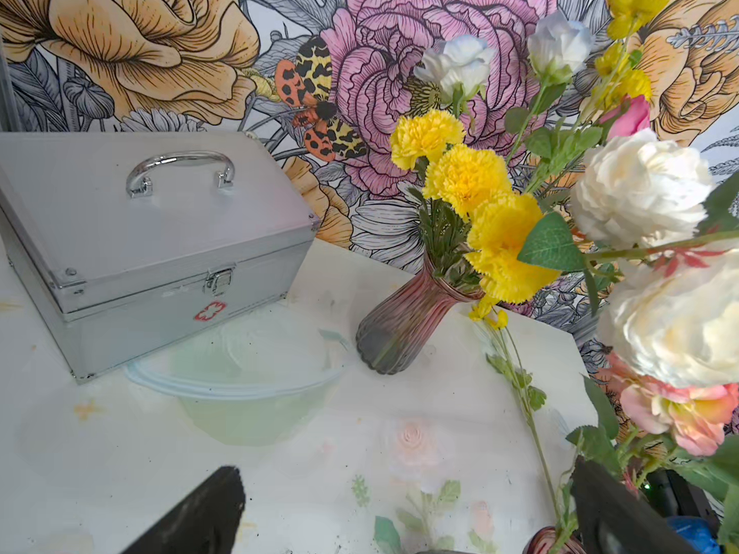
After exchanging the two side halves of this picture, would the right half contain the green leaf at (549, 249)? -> no
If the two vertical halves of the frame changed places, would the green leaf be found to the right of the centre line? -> no
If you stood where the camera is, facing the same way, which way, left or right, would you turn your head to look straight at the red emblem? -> left
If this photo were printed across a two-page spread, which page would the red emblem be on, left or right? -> left
